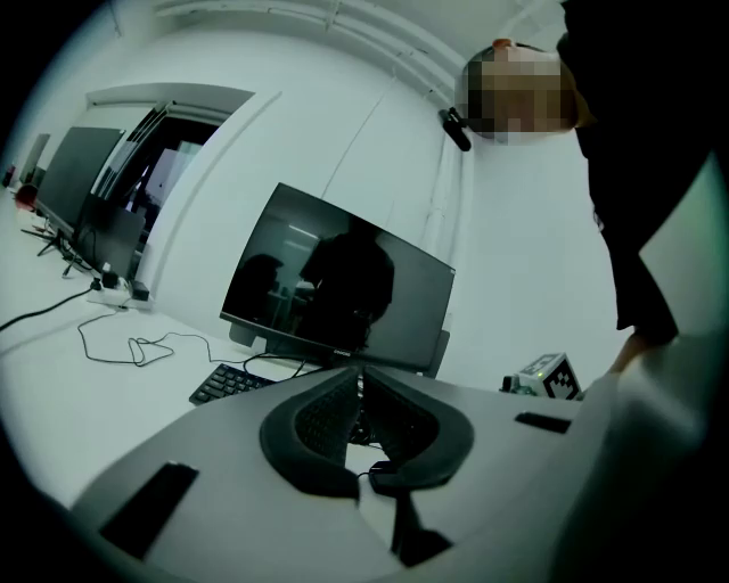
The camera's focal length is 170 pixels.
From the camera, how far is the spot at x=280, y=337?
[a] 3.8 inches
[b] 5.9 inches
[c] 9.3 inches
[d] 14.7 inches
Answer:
[d] 14.7 inches
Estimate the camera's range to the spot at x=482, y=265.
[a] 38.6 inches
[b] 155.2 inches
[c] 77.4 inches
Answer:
[a] 38.6 inches
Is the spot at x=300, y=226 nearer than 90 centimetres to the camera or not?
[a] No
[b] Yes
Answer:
[b] Yes
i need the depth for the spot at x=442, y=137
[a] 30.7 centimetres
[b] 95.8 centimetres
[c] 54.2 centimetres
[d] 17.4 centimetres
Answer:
[b] 95.8 centimetres
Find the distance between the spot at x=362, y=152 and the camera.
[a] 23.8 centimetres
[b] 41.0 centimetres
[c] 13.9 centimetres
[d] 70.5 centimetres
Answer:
[d] 70.5 centimetres
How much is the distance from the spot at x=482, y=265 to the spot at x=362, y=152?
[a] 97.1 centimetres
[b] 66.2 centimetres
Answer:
[a] 97.1 centimetres
